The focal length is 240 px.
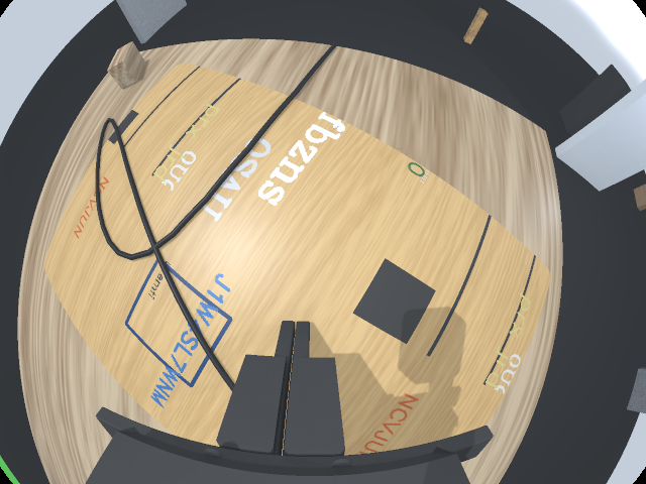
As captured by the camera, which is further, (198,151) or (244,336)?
(198,151)

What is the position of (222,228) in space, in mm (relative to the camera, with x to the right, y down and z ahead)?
(-62, -8, 143)

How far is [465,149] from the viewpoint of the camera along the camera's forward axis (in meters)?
0.162

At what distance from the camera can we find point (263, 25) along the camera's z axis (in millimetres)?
1026

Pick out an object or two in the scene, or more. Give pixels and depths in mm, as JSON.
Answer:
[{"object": "block", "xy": [126, 65], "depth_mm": 147}]

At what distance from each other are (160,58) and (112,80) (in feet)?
0.262

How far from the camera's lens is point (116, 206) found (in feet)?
0.473

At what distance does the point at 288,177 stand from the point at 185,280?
93mm

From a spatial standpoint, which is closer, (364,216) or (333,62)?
(364,216)

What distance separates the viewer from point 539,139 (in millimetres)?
173

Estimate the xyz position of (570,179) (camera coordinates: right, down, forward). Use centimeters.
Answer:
(149.4, -37.4, 89.9)

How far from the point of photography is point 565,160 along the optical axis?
0.899 metres

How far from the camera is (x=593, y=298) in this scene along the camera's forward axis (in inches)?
29.90

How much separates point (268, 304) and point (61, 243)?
8.63 inches

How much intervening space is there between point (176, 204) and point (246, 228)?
57 millimetres

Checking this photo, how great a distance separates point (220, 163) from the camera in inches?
5.99

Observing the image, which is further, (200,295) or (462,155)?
(462,155)

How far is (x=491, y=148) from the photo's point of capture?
165 millimetres
